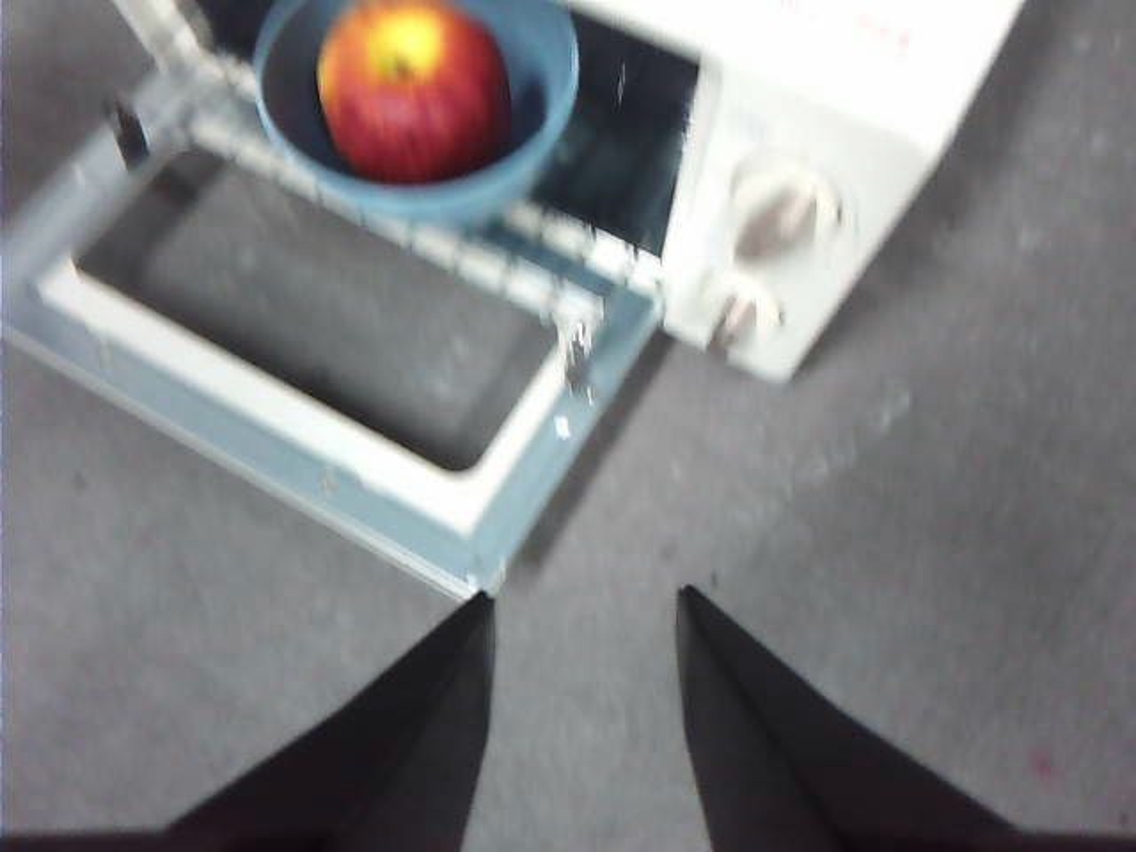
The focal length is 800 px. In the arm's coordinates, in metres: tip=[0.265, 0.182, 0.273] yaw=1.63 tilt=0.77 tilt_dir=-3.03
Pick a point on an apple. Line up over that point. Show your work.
Apple: at (410, 91)
Spot straight below the gripper: (605, 711)
Gap right in the picture ≈ -0.069 m
Gap up in the picture ≈ 0.206 m
Picture right, in the arm's axes = (cos(yaw), sin(yaw)) = (cos(1.63), sin(1.63)) = (-0.059, 0.998)
Picture up, in the arm's axes = (-sin(yaw), cos(yaw)) = (-0.998, -0.059)
Move = gap right · picture right + gap up · picture up = -0.069 · (-0.059, 0.998) + 0.206 · (-0.998, -0.059) = (-0.202, -0.081) m
Target = tip + move = (0.265, 0.182) + (-0.202, -0.081) = (0.063, 0.101) m
Length of the move = √((-0.202)² + (-0.081)²) = 0.218 m
Lined up to begin with (within 0.02 m)? 0.218 ≥ 0.02, so no
